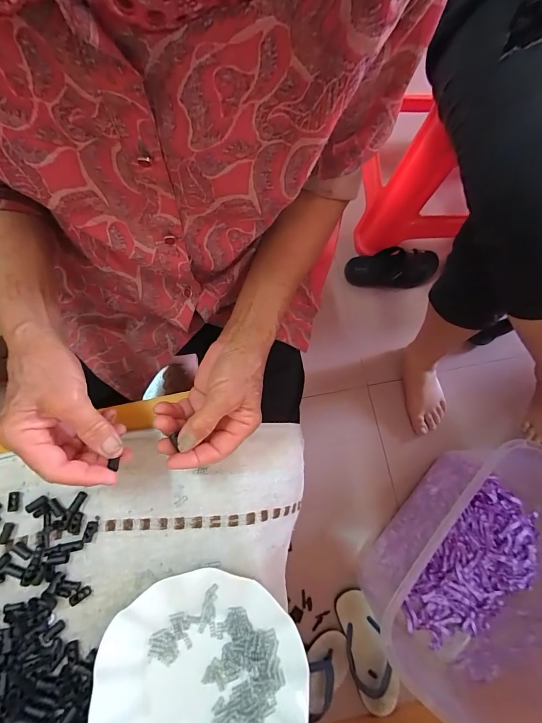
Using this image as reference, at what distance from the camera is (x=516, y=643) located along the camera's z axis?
2.543 feet

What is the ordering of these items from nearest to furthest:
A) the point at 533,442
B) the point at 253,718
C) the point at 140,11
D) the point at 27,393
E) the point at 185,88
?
the point at 140,11, the point at 185,88, the point at 27,393, the point at 253,718, the point at 533,442

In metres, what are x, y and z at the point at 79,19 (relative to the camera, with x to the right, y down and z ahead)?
(-0.088, -0.157, 0.158)

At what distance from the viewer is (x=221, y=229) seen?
34.2 centimetres

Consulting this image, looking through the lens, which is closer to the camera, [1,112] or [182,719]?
[1,112]

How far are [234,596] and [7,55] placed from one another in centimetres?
42.8

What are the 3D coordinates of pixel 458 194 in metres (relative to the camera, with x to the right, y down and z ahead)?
(0.565, -0.502, 1.058)

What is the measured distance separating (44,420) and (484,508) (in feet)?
2.858

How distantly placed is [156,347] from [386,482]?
64.9cm

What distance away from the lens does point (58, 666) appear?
0.316 m

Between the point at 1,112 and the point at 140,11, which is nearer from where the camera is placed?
the point at 140,11

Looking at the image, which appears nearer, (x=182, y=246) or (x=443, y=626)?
(x=182, y=246)

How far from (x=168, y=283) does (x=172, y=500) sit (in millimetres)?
232

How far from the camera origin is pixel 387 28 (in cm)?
18.5

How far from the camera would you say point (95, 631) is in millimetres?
327

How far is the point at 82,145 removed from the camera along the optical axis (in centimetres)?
24.6

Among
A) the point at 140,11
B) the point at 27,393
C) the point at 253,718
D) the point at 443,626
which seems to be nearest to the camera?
the point at 140,11

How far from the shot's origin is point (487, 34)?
0.394m

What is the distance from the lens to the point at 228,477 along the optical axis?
1.179ft

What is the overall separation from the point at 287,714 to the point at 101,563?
0.215 m

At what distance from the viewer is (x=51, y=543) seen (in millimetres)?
336

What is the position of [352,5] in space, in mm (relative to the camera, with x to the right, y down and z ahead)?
(43, -188, 184)

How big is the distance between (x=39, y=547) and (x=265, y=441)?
24.5cm
